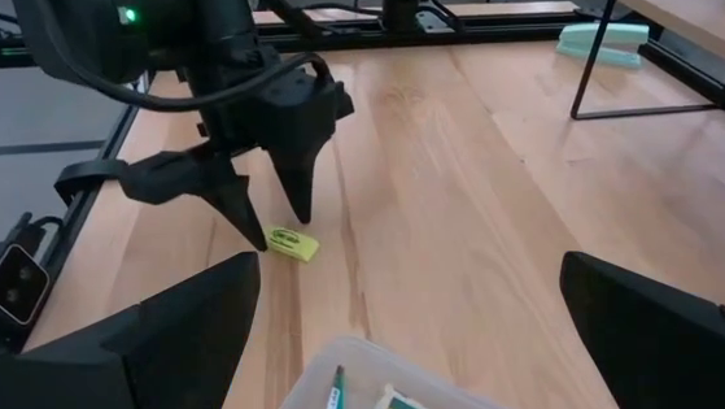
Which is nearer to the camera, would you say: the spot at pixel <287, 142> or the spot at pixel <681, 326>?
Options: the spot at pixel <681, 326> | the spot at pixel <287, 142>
the spot at pixel <681, 326>
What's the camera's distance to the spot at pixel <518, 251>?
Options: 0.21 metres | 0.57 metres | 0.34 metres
0.34 metres
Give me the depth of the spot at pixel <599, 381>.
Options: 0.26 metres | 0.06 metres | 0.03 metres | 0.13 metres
0.26 metres
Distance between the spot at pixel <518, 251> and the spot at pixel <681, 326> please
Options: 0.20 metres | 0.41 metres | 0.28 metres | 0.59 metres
0.28 metres
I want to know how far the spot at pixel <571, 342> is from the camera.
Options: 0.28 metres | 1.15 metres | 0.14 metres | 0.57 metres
0.28 metres
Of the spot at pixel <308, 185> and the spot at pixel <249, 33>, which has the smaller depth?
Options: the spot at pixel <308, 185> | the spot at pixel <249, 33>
the spot at pixel <249, 33>
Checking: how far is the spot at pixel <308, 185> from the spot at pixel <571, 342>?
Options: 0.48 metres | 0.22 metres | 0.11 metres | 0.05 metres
0.22 metres
